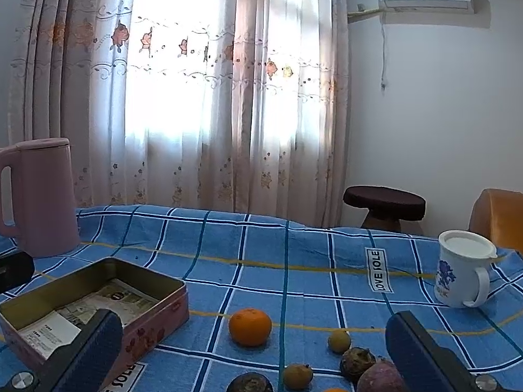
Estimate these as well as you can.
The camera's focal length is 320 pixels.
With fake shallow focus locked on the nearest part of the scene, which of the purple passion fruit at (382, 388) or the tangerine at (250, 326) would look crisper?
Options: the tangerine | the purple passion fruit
the purple passion fruit
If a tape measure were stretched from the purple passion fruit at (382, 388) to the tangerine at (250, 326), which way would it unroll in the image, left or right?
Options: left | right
left
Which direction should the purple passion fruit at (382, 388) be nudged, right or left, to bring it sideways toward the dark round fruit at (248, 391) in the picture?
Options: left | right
left
